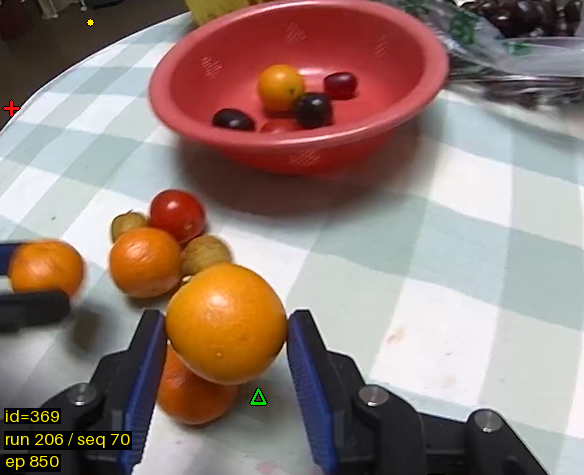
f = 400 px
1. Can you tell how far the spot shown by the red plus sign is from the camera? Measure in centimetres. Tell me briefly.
The spot shown by the red plus sign sits about 142.6 centimeters away.
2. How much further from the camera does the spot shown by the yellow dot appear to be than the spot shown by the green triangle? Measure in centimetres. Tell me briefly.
174.2 centimeters more distance.
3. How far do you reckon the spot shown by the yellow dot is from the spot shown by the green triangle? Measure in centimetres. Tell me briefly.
roughly 250.4 centimeters
